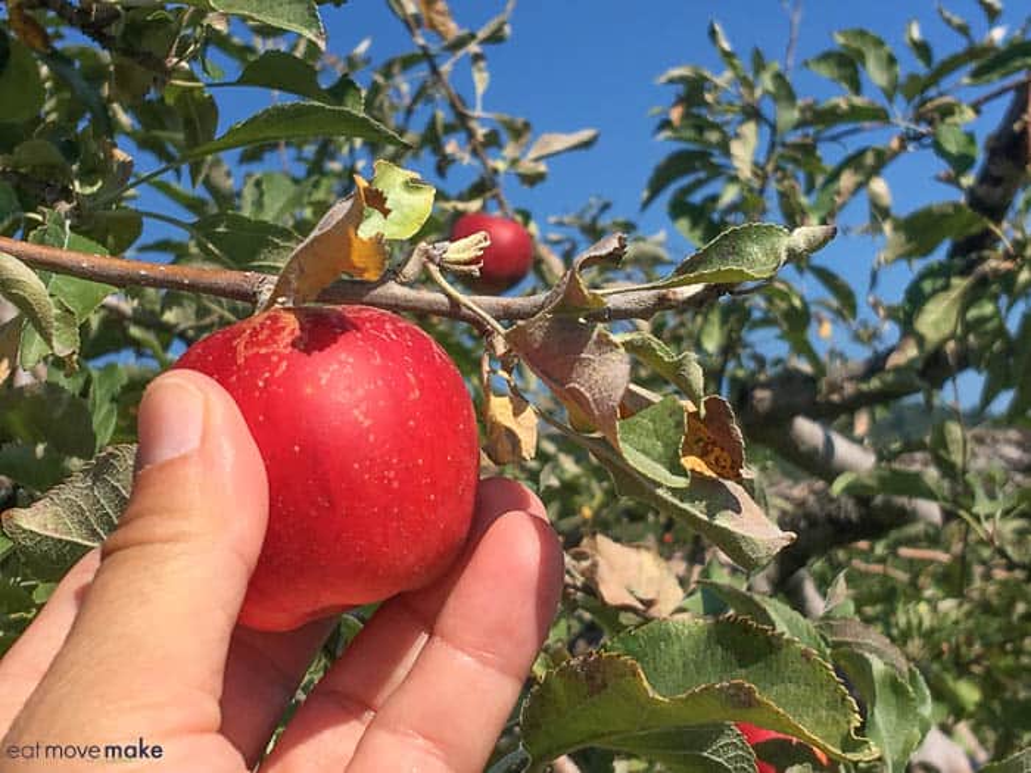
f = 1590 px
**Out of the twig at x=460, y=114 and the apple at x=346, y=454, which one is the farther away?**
twig

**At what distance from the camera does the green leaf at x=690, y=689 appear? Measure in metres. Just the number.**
0.397

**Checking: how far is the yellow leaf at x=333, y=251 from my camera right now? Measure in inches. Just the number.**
14.4

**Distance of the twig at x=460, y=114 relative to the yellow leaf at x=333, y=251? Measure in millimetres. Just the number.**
653

